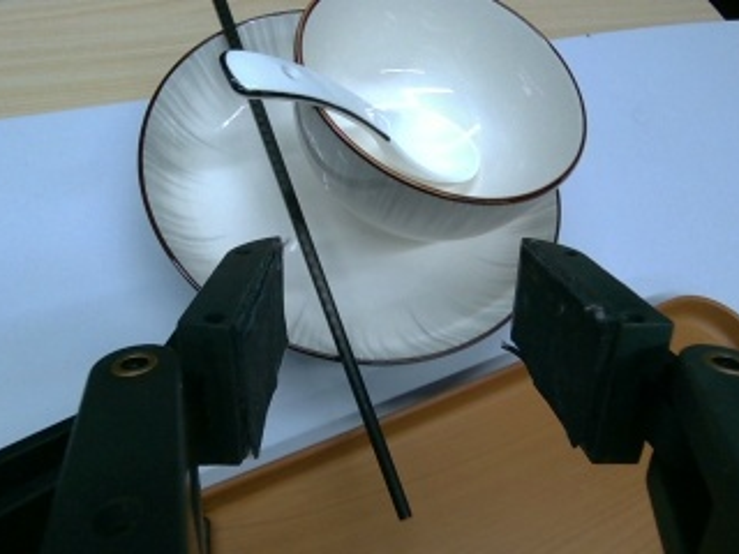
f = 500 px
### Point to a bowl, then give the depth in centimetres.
[518, 107], 21 cm

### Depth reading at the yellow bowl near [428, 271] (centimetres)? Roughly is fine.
not in view

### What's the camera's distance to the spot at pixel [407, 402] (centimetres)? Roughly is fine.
20

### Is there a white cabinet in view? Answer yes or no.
no

